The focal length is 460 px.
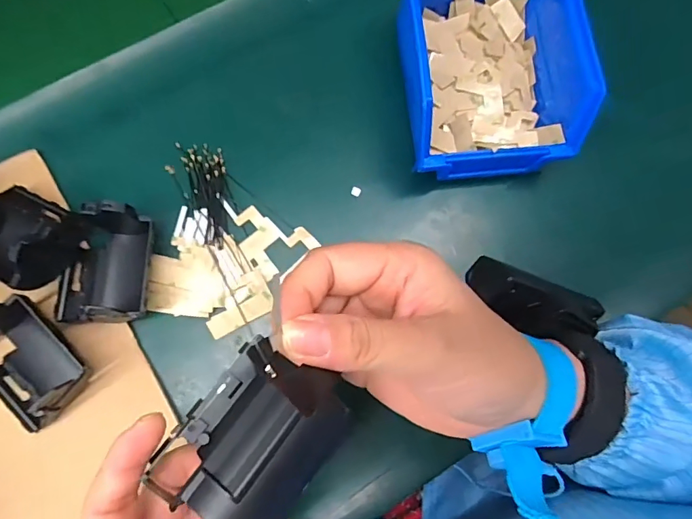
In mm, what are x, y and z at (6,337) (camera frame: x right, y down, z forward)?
(-215, 49, 279)

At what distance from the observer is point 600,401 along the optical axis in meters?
0.195

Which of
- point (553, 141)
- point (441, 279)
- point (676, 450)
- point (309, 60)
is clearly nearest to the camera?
point (441, 279)

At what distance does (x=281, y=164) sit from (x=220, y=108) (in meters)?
0.060

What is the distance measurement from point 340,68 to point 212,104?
100 millimetres

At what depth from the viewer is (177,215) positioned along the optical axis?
30.2cm

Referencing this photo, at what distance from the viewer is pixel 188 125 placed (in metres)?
0.319

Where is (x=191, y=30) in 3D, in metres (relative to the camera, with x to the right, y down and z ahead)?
(-0.113, -0.167, 0.327)

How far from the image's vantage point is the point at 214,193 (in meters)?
0.312

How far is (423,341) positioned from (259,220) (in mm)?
184

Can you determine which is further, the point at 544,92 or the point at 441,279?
the point at 544,92

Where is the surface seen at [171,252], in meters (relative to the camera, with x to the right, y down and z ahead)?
(-0.115, -0.005, 0.294)

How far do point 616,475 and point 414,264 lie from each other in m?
0.155

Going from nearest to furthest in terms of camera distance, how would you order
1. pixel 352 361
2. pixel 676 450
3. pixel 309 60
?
pixel 352 361 → pixel 676 450 → pixel 309 60

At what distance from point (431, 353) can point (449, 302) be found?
0.025m

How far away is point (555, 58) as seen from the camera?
304 mm

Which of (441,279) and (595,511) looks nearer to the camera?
(441,279)

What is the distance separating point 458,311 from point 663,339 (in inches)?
4.76

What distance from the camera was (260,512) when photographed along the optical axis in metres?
0.167

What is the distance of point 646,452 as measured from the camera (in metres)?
0.213

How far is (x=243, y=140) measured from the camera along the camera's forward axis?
1.064 ft

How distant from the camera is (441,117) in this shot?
0.320 m

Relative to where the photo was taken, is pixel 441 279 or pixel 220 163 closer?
pixel 441 279
